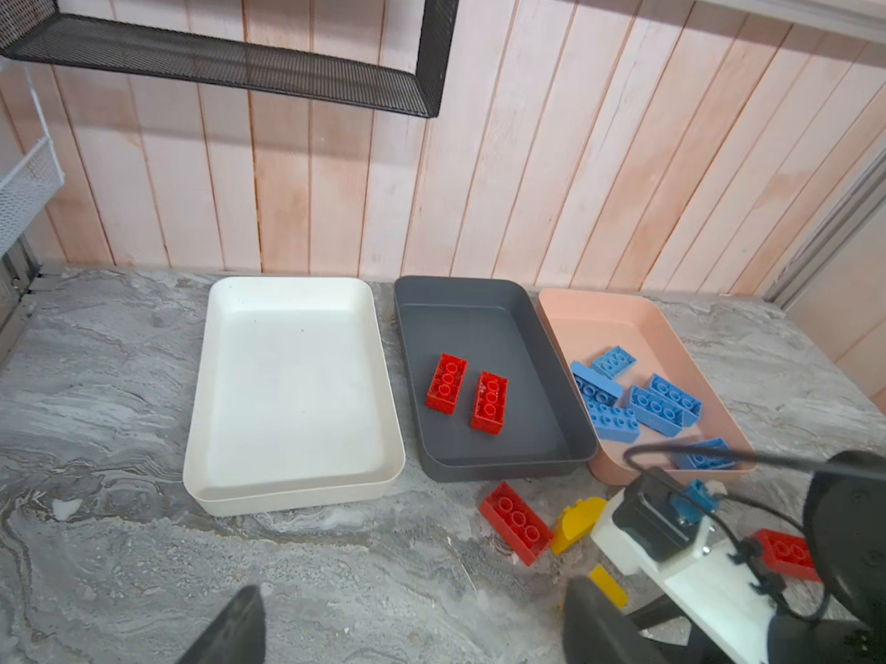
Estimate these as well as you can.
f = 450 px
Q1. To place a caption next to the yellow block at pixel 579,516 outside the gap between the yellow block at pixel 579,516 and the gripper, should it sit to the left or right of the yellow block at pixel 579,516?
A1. right

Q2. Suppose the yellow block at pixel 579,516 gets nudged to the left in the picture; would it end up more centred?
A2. yes

